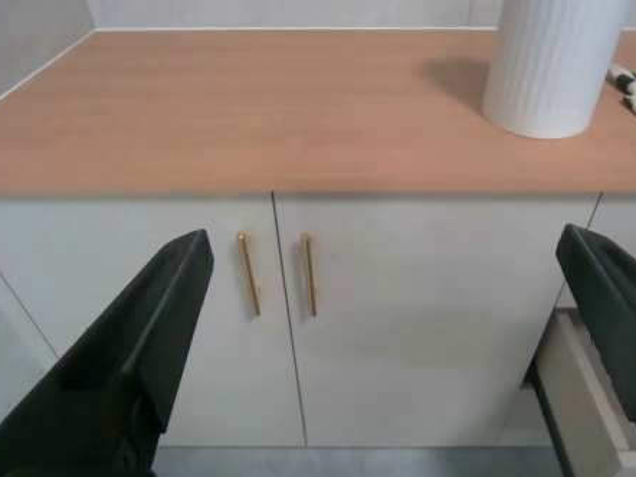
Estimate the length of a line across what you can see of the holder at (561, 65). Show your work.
Actual size ≈ 13.4 cm
Edges: (495, 52), (605, 74)
Apparent size = sqrt((605 - 495)^2 + (74 - 52)^2) = 112 px
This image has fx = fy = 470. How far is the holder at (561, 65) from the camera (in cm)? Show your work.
Distance = focal length * actual size / apparent size = 470 * 13.4 / 112 = 56.2 cm
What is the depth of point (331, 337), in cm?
75.3
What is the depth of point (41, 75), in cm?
77.3
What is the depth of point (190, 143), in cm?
59.3
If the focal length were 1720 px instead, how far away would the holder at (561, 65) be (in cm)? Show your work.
Distance = focal length * actual size / apparent size = 1720 * 13.4 / 112 = 205.8 cm
